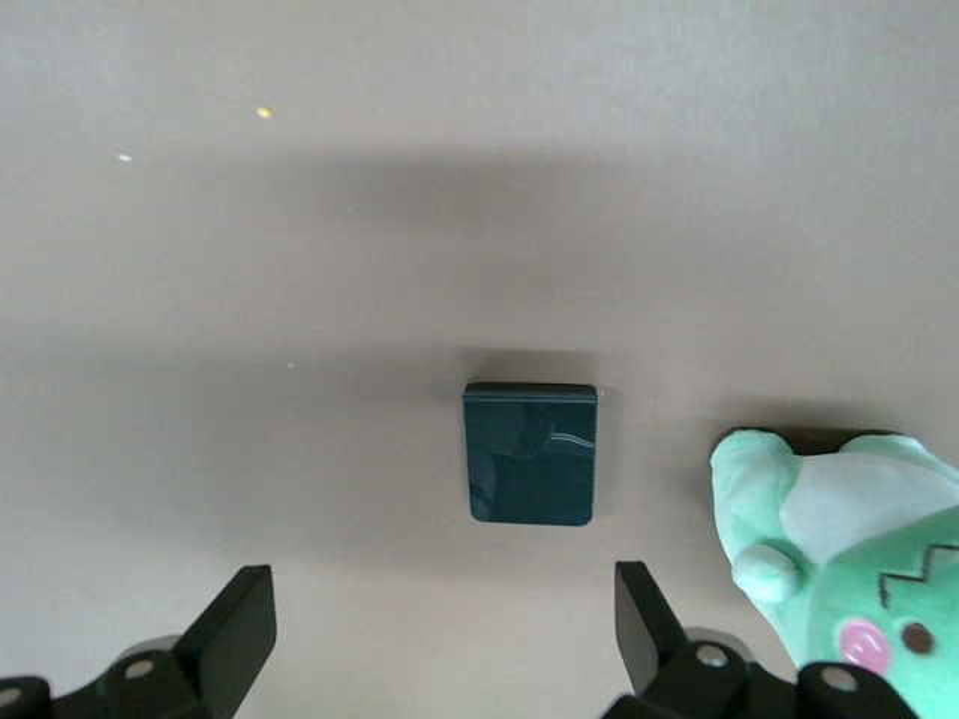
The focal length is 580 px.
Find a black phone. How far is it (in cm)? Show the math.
Location: (532, 474)
Opposite edges: (467, 453), (595, 455)
Size in the image = √((595 - 467)² + (455 - 453)²) = 128 px
True size ≈ 7.0 cm
Distance = focal length × true size / size in the image = 580 × 7.0 / 128 = 31.7 cm
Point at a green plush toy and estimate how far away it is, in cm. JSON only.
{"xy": [838, 554], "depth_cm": 20.1}
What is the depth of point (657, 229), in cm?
27.5
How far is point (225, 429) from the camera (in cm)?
35.6
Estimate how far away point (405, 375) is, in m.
0.324
